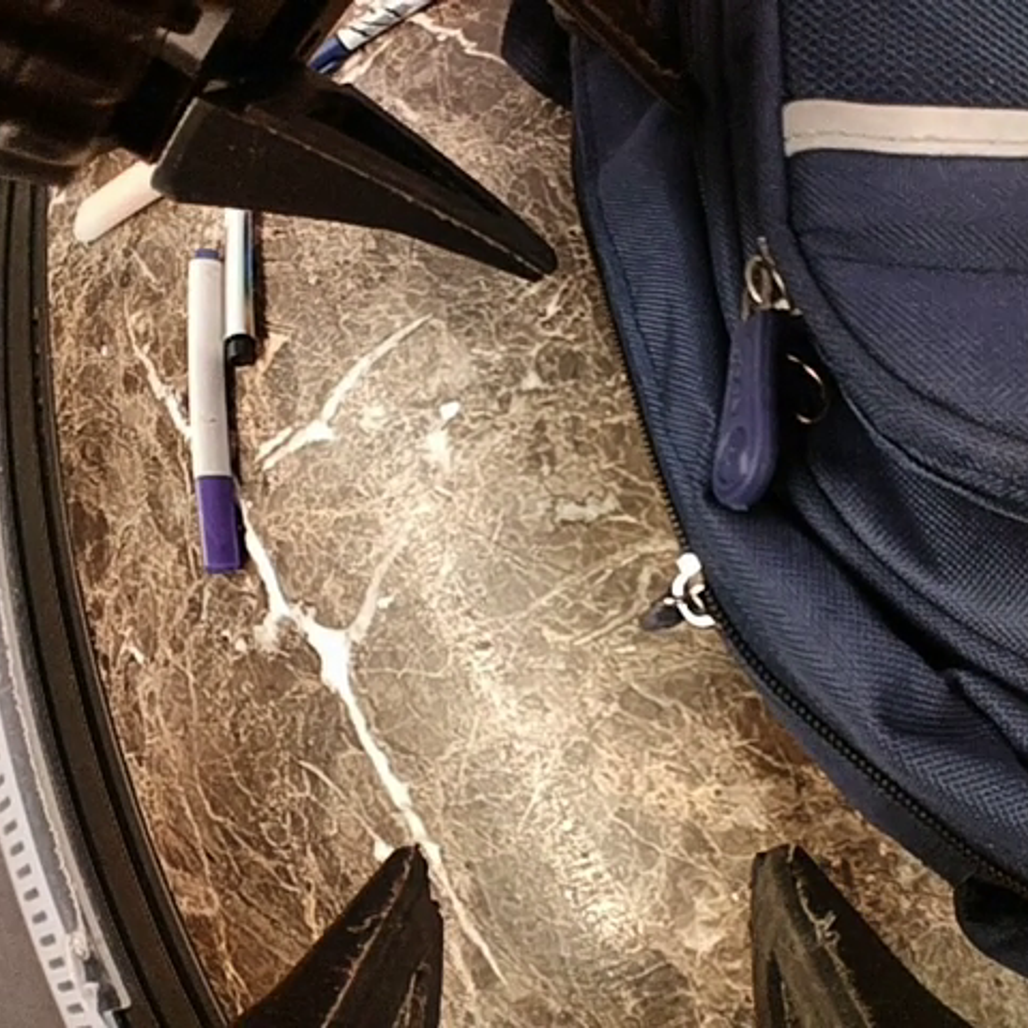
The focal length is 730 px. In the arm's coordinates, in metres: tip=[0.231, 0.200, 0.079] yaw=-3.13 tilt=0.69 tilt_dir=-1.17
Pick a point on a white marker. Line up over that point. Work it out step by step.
White marker: pixel (213, 465)
Spot straight below the gripper: (690, 795)
Gap right in the image ≈ -0.149 m
Gap up in the image ≈ 0.089 m
Image right, in the arm's axes = (cos(yaw), sin(yaw)) = (cos(-3.13), sin(-3.13)) = (-1.000, -0.012)
Image up, in the arm's axes = (-sin(yaw), cos(yaw)) = (0.012, -1.000)
Move = gap right · image right + gap up · image up = -0.149 · (-1.000, -0.012) + 0.089 · (0.012, -1.000) = (0.150, -0.087) m
New position = tip + move = (0.231, 0.200) + (0.150, -0.087) = (0.381, 0.113) m
Length of the move = √(0.150² + (-0.087)²) = 0.173 m
Lined up before moving (within 0.02 m)? 0.173 ≥ 0.02, so no
